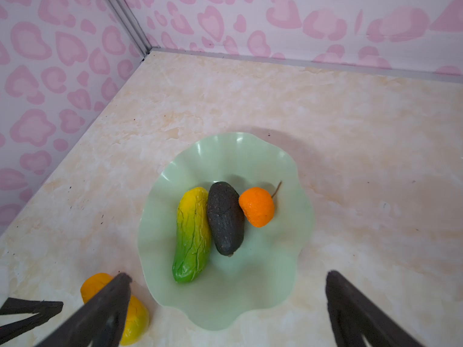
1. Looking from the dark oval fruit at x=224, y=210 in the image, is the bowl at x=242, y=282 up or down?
Down.
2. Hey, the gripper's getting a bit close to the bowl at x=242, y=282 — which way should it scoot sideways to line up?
Right.
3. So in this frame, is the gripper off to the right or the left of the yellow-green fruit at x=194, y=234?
Right.
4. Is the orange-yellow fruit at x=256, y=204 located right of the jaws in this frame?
Yep.
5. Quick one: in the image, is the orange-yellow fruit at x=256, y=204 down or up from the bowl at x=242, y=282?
Up.
